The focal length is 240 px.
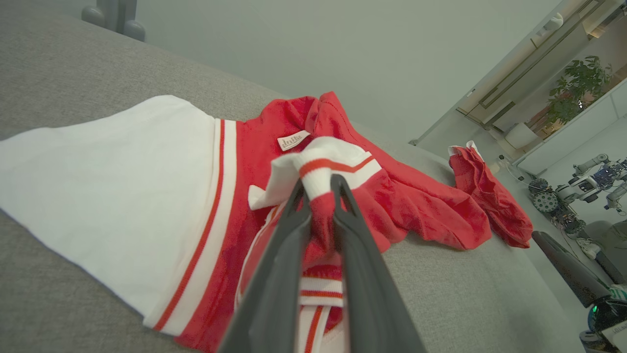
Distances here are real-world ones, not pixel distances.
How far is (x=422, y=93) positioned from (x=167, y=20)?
2.329ft

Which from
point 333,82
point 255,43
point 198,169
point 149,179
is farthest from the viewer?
point 333,82

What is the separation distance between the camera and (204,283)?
0.12 meters

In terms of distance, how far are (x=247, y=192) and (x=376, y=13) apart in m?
0.58

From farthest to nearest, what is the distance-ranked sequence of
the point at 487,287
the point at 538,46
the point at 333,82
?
the point at 538,46 → the point at 333,82 → the point at 487,287

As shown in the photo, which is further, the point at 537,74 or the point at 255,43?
the point at 537,74

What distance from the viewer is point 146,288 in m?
0.11

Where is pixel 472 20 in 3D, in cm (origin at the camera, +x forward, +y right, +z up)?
(60.9, 41.7, 38.8)

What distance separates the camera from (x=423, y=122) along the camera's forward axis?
86.0 cm

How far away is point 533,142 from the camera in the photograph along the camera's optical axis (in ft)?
11.99

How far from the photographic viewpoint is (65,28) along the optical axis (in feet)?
0.66

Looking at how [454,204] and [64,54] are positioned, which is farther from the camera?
[454,204]

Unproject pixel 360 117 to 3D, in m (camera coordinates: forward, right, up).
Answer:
(0.783, 0.155, 0.168)

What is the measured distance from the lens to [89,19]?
1.413ft

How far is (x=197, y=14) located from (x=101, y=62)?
37.6cm

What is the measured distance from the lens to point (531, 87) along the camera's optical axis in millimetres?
3300

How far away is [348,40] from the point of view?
0.59 m

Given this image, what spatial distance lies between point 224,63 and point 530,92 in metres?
4.46

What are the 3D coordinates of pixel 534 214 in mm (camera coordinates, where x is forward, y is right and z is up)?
(2066, 1977, -406)

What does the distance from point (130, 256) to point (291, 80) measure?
0.60 metres

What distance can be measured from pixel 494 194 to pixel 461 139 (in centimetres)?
251.2

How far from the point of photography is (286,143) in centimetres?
22.3

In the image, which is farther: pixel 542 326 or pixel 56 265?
pixel 542 326
